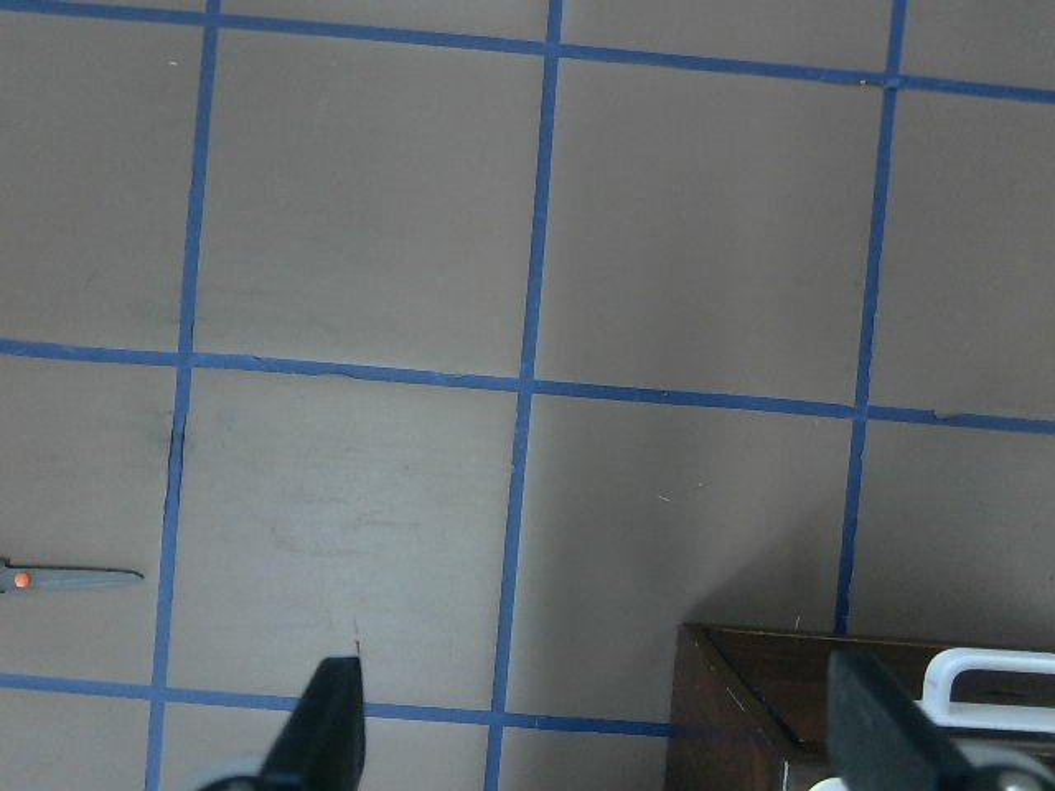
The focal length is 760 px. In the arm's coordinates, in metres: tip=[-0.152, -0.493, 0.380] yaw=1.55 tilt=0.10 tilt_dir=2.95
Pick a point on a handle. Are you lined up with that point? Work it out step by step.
Handle: at (950, 663)
Where the gripper would land: (541, 475)
Error right in the picture ≈ 0.201 m
Error up in the picture ≈ -0.081 m
Picture right, in the arm's axes = (cos(yaw), sin(yaw)) = (cos(1.55), sin(1.55)) = (0.021, 1.000)
Picture up, in the arm's axes = (-sin(yaw), cos(yaw)) = (-1.000, 0.021)
Move = error right × picture right + error up × picture up = 0.201 × (0.021, 1.000) + (-0.081) × (-1.000, 0.021) = (0.085, 0.199) m
Target = tip + move = (-0.152, -0.493) + (0.085, 0.199) = (-0.067, -0.294) m
Distance to move = √(0.085² + 0.199²) = 0.216 m
Lined up (within 0.02 m)? 0.216 ≥ 0.02, so no
